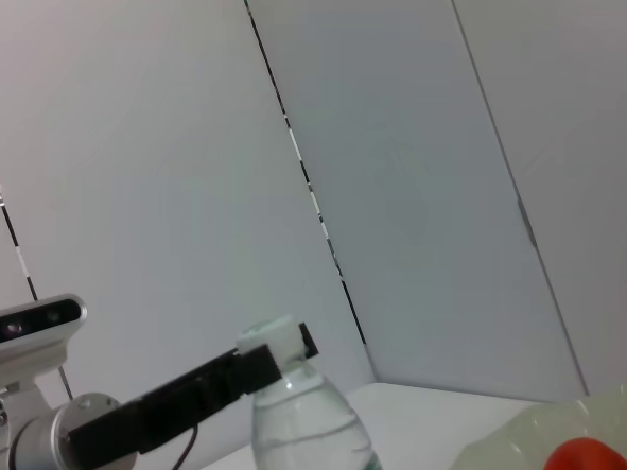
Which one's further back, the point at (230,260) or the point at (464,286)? The point at (230,260)
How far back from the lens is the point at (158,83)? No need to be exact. 889 mm
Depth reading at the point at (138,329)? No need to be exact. 851 mm
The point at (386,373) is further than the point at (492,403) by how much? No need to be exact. 219 mm
